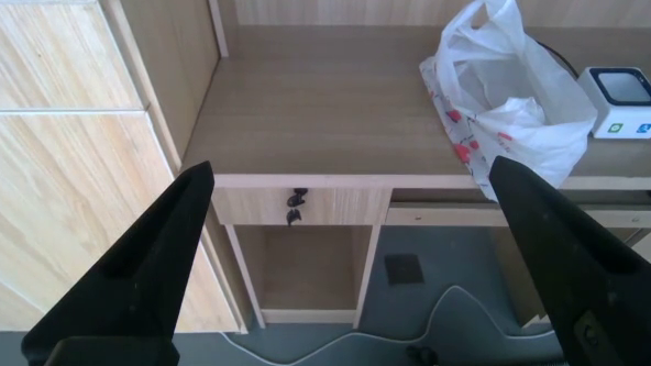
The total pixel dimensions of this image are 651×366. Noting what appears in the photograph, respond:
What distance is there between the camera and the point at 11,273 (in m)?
0.654

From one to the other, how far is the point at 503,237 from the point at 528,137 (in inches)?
29.74

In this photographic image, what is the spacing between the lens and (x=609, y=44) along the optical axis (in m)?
0.733

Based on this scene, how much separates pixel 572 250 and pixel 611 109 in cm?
57.3

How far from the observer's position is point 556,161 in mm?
433

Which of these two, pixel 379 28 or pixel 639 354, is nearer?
pixel 639 354

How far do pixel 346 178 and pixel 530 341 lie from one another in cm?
82.3

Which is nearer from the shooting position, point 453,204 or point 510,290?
point 453,204

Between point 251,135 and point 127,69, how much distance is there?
198 mm

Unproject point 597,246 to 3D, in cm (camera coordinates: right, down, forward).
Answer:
(6.7, 1.6, 8.8)

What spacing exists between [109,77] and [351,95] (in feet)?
1.176

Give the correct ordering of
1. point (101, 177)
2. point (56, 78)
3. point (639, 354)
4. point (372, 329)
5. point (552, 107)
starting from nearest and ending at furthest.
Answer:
point (639, 354) < point (56, 78) < point (101, 177) < point (552, 107) < point (372, 329)

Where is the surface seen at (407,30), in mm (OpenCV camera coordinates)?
(170, -315, 747)

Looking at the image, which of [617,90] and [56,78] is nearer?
[56,78]

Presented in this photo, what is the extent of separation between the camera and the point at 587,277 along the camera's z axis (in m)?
0.083

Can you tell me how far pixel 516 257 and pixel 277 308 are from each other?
68.4 cm

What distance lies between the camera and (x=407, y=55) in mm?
685

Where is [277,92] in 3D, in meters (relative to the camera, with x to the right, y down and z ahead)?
(-0.080, -0.150, 0.602)

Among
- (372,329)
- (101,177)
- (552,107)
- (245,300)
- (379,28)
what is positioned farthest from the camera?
(372,329)

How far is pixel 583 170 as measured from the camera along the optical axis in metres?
0.512

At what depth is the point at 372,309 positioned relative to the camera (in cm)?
100.1

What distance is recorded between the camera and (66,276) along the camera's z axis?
66.6 cm

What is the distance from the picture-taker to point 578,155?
445mm
